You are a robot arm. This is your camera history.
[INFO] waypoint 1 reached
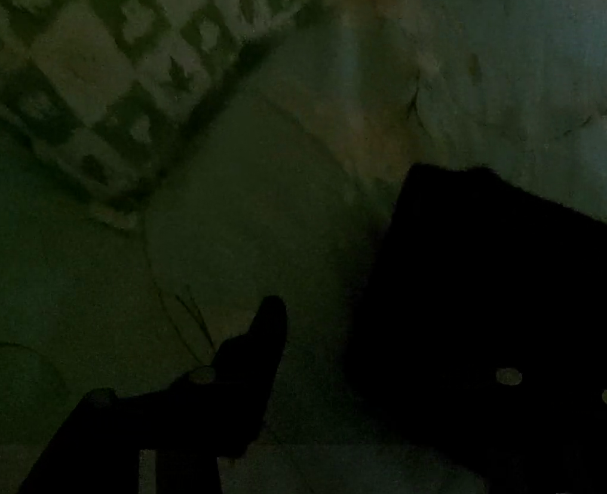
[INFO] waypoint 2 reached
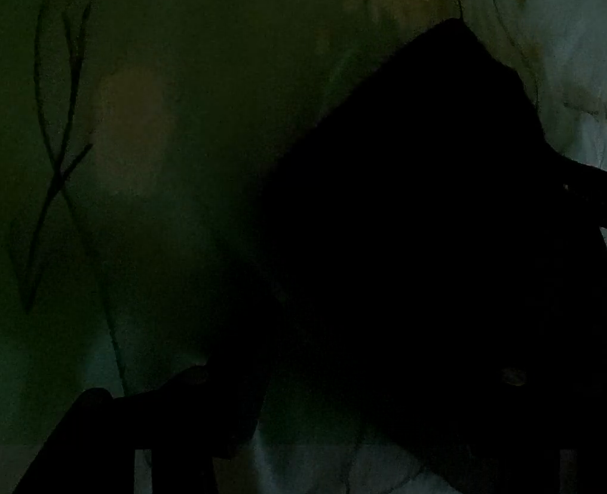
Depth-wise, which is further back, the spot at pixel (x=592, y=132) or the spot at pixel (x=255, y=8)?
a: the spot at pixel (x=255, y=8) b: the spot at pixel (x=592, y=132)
b
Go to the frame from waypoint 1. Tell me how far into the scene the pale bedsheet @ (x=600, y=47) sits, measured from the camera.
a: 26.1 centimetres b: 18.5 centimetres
a
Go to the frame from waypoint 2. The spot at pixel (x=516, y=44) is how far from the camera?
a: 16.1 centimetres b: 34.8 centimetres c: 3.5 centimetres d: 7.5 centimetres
a
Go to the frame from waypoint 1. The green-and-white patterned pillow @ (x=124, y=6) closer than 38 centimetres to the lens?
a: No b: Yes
b
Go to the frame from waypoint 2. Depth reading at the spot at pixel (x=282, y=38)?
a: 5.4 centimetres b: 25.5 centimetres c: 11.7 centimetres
c
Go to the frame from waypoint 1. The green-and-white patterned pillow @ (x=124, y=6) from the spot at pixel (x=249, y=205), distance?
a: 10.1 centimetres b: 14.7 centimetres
b
